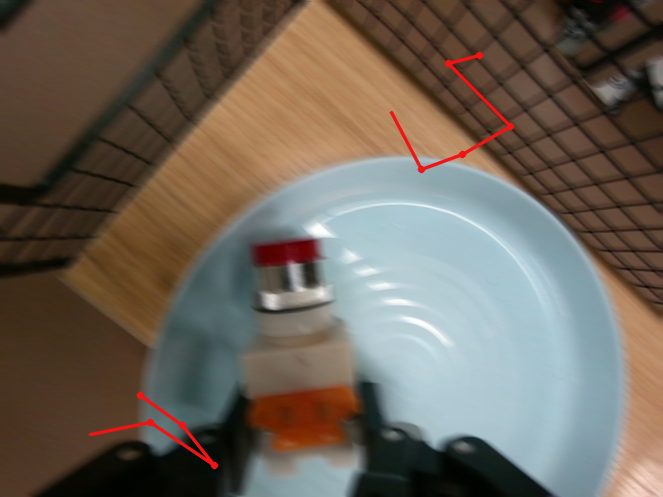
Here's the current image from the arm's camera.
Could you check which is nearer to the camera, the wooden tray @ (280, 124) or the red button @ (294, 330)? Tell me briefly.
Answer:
Should be the red button.
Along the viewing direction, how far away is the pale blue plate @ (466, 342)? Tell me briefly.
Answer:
6.6 in or so.
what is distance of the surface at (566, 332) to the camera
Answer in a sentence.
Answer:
That's 6.6 in.
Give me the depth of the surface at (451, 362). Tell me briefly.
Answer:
6.6 in.
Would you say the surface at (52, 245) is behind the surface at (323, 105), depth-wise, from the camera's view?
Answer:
Yes.
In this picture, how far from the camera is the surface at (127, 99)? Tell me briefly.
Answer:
Depth: 4.6 in.
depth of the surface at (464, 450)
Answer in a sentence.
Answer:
It's roughly 4.2 in from the lens.
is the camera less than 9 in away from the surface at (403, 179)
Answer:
Yes.
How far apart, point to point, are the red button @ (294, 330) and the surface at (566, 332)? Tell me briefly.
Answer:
Best guess: 4.6 in.
